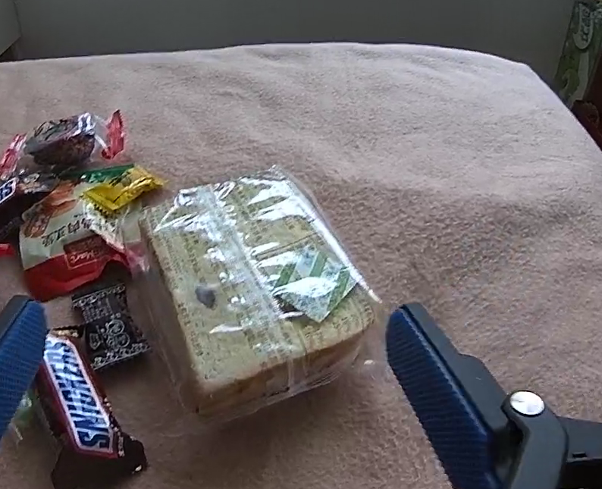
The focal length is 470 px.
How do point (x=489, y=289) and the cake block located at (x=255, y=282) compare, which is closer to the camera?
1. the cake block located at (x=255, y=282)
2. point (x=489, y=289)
1
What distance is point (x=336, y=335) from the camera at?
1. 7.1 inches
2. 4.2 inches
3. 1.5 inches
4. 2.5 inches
1
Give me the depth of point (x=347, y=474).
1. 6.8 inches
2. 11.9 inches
1
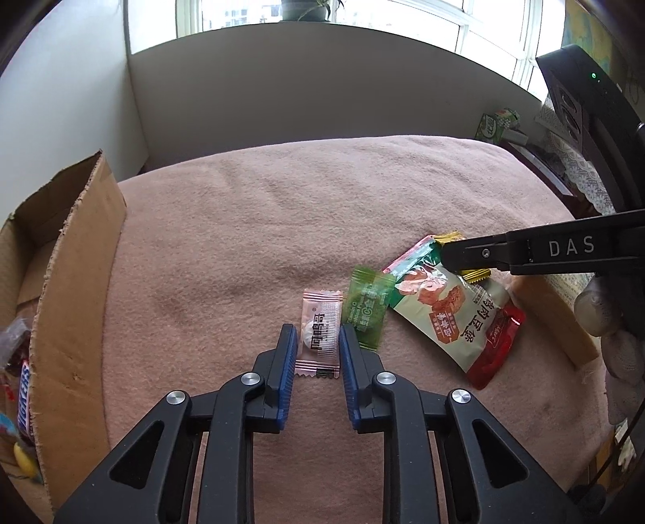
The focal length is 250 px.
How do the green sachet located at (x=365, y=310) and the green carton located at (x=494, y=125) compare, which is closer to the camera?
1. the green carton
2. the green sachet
2
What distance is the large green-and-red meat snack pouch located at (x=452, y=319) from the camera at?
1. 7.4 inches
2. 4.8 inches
2
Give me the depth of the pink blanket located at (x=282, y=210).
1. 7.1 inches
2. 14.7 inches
1
